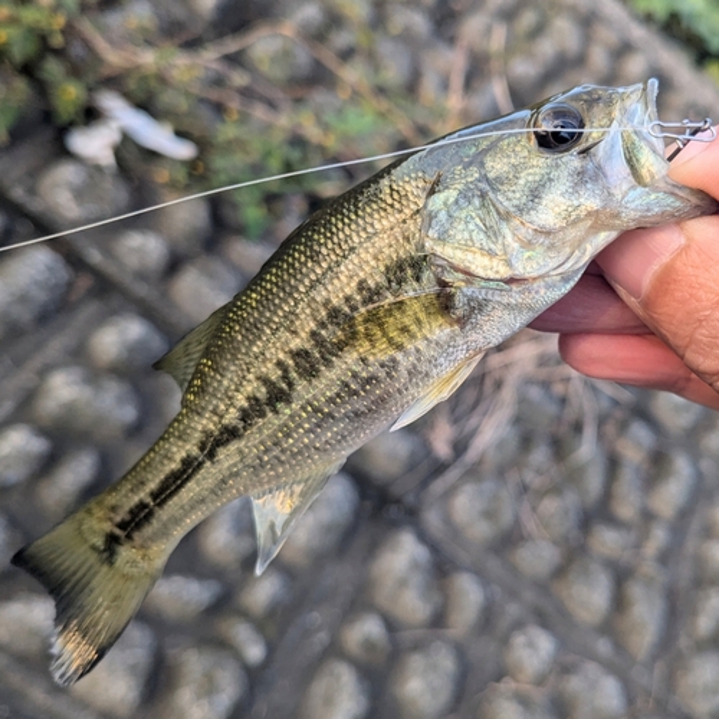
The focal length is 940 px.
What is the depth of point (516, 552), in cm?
67.2
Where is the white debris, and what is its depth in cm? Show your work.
Pixel: (127, 124)
Endpoints: (71, 130), (196, 145)
Span in the image = sqrt((196 - 71)^2 + (145 - 130)^2) = 126 px
Physical span: about 8.5 cm
Distance from the camera = focal length * physical span / span in the image = 940 * 8.5 / 126 = 63.4 cm
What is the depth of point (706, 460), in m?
0.75
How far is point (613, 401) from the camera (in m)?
0.75
